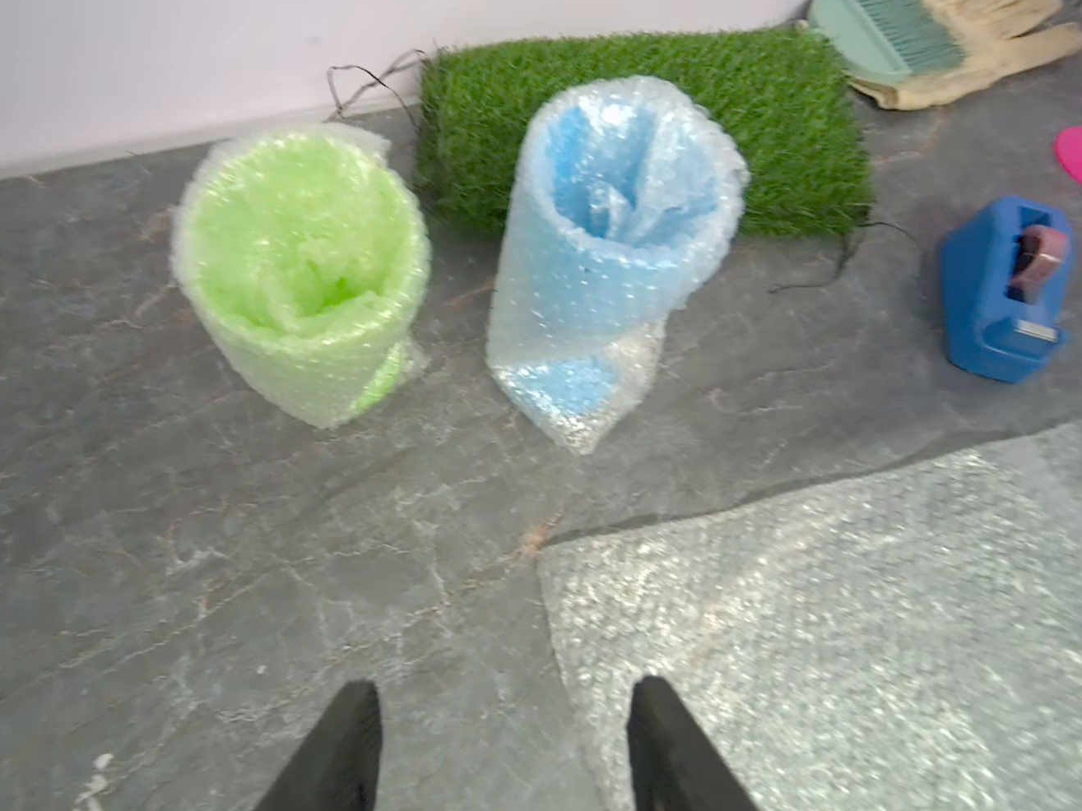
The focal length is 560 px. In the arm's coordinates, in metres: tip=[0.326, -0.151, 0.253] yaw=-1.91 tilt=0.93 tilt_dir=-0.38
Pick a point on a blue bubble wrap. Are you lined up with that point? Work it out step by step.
Blue bubble wrap: pixel (616, 254)
Spot straight below the gripper: (472, 698)
Offset right in the image ≈ 0.049 m
Offset up in the image ≈ 0.143 m
Image right, in the arm's axes = (cos(yaw), sin(yaw)) = (cos(-1.91), sin(-1.91)) = (-0.333, -0.943)
Image up, in the arm's axes = (-sin(yaw), cos(yaw)) = (0.943, -0.333)
Move = offset right * image right + offset up * image up = 0.049 * (-0.333, -0.943) + 0.143 * (0.943, -0.333) = (0.119, -0.094) m
New position = tip + move = (0.326, -0.151) + (0.119, -0.094) = (0.445, -0.245) m
Distance to move = sqrt(0.119^2 + (-0.094)^2) = 0.152 m
Lined up (within 0.02 m)? 0.152 >= 0.02, so no
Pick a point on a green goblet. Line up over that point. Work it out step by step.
Green goblet: pixel (304, 271)
Spot straight below the gripper: (472, 698)
Offset right in the image ≈ -0.080 m
Offset up in the image ≈ 0.161 m
Image right, in the arm's axes = (cos(yaw), sin(yaw)) = (cos(-1.91), sin(-1.91)) = (-0.333, -0.943)
Image up, in the arm's axes = (-sin(yaw), cos(yaw)) = (0.943, -0.333)
Move = offset right * image right + offset up * image up = -0.080 * (-0.333, -0.943) + 0.161 * (0.943, -0.333) = (0.178, 0.022) m
New position = tip + move = (0.326, -0.151) + (0.178, 0.022) = (0.504, -0.129) m
Distance to move = sqrt(0.178^2 + 0.022^2) = 0.179 m
Lined up before the move (within 0.02 m)? 0.179 >= 0.02, so no
